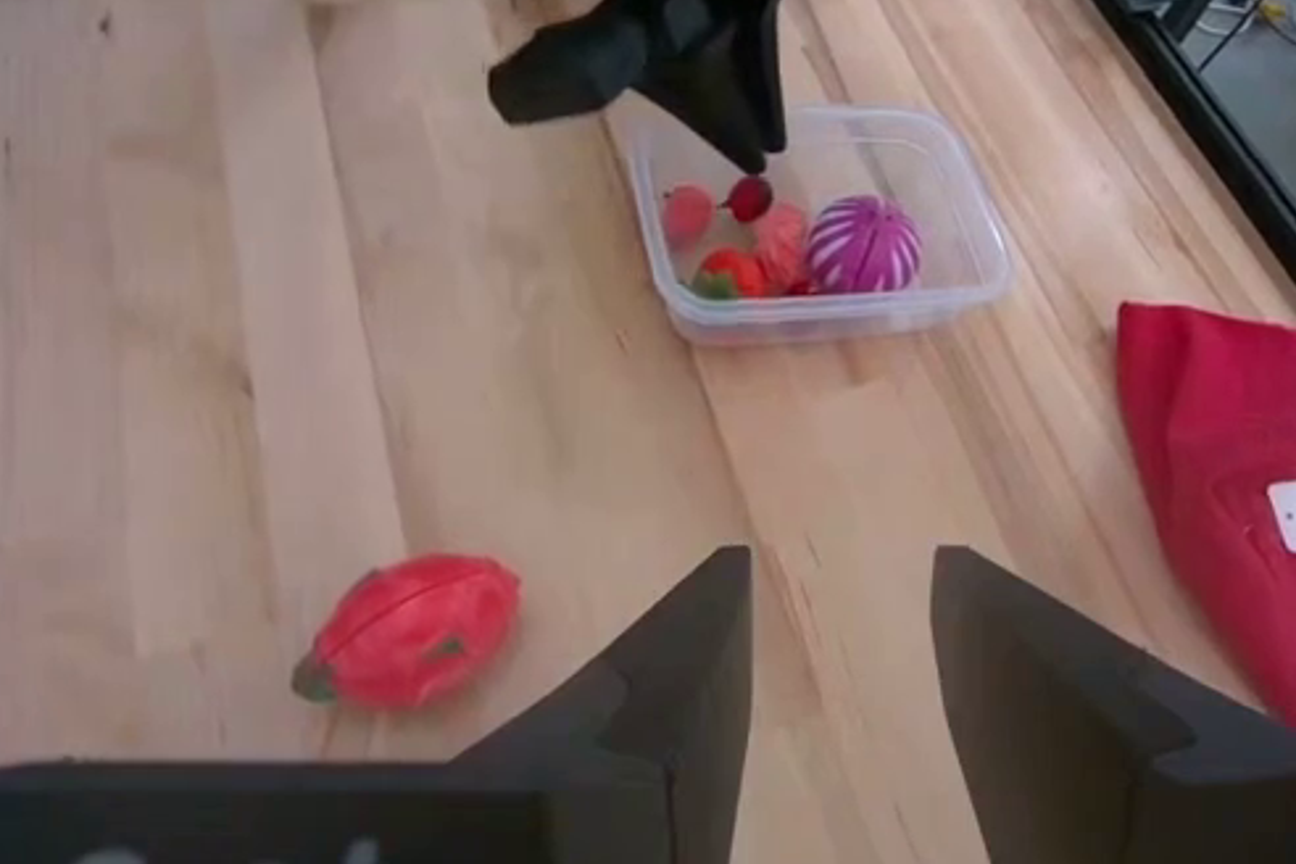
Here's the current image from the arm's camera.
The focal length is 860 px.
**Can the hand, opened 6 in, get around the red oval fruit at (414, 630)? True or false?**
True.

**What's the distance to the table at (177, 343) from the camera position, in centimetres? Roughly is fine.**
35 cm.

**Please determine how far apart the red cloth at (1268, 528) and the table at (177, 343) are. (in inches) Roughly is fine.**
20 in.

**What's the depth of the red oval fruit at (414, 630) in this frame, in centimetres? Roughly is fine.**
28 cm.

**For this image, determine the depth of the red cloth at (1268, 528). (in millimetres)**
418 mm.

